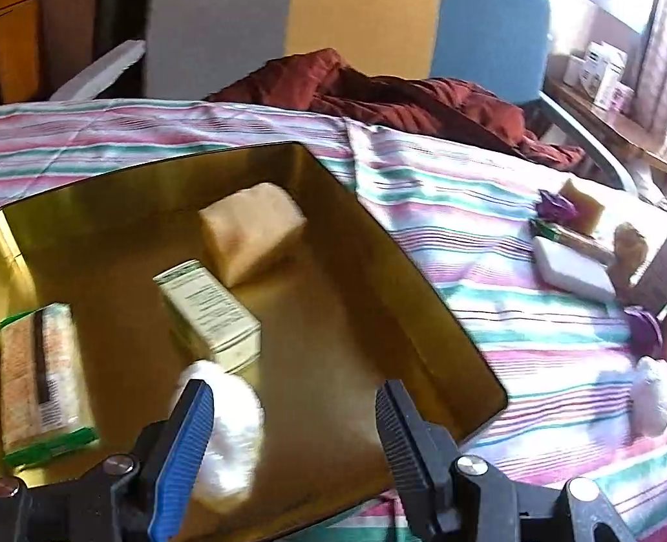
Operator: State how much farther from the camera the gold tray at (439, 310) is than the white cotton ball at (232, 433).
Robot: 2.5 inches.
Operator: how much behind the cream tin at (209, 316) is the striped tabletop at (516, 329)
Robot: 3.1 inches.
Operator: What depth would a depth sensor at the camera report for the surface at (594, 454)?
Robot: 8.8 inches.
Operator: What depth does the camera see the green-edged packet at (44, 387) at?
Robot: 6.9 inches.
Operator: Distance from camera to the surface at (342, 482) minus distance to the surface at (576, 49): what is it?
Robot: -39.0 inches.
